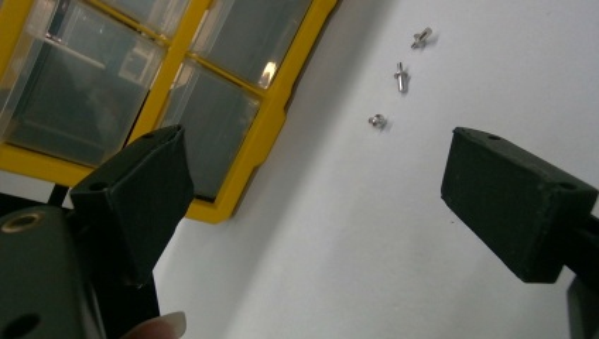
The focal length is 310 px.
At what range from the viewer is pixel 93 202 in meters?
0.065

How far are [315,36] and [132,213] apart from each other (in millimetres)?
272

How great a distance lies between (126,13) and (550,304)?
0.977 ft

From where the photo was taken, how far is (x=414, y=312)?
151mm

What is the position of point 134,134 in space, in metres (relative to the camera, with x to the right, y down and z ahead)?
(-0.135, -0.029, 0.251)

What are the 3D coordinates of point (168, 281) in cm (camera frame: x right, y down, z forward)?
(-16.9, 14.5, 39.5)

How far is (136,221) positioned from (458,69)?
181mm

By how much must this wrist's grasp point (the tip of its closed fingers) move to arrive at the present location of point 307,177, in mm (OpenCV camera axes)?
(2, 11, 145)

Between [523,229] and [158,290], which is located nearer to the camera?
[523,229]

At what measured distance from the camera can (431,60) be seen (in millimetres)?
194

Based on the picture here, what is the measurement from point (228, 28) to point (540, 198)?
0.854 feet

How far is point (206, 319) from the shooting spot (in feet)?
0.982

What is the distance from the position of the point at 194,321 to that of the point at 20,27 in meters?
0.286

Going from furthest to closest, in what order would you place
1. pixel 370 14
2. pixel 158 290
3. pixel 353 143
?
pixel 158 290
pixel 370 14
pixel 353 143

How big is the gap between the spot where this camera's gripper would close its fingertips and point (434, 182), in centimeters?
9.1

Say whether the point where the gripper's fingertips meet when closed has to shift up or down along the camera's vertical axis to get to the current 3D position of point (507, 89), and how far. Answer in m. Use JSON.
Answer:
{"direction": "up", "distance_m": 0.035}

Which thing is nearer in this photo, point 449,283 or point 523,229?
point 523,229

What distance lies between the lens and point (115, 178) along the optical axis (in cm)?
6.8

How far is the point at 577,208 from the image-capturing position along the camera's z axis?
0.206 feet

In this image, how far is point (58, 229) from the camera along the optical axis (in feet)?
0.198

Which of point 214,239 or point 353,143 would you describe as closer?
point 353,143

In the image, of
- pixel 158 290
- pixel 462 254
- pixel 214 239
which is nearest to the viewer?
pixel 462 254

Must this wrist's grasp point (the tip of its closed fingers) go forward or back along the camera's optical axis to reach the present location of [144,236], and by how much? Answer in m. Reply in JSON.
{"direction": "back", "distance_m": 0.032}

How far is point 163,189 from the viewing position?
8.5cm

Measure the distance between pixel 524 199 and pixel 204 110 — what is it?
255 millimetres

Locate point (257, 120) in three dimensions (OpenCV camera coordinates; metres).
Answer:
(-0.040, -0.048, 0.299)

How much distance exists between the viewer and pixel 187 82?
10.00 inches
